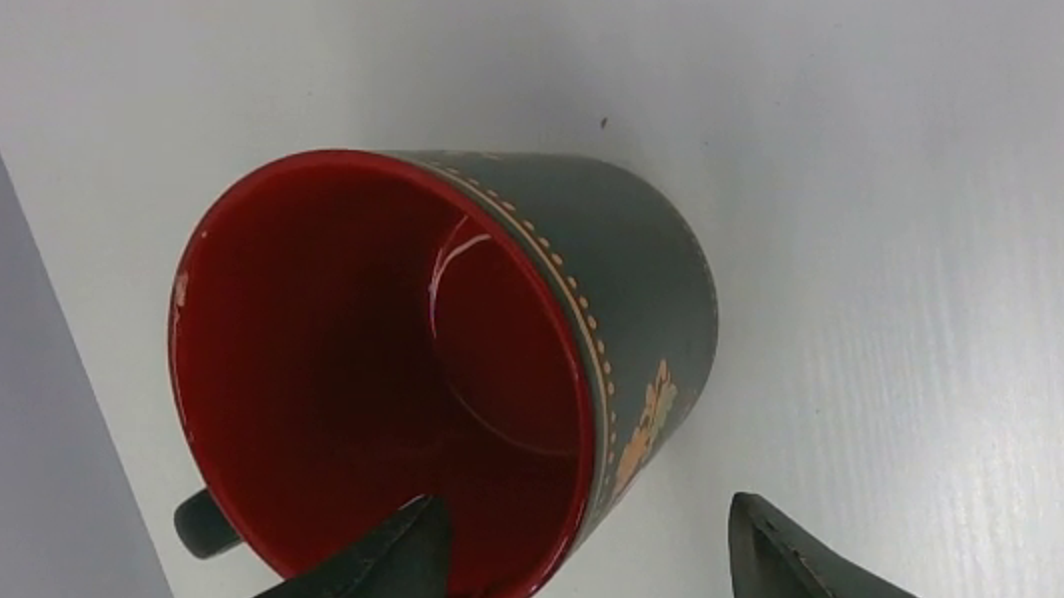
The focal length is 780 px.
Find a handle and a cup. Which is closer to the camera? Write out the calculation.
Handle: pixel (205, 533), depth ~ 20.4 cm
Cup: pixel (481, 333), depth ~ 26.0 cm
Compare the depths: 20.4 < 26.0
Closer to the camera: handle
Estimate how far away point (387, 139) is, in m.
0.262
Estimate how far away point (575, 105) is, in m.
0.236
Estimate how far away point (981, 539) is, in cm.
22.8
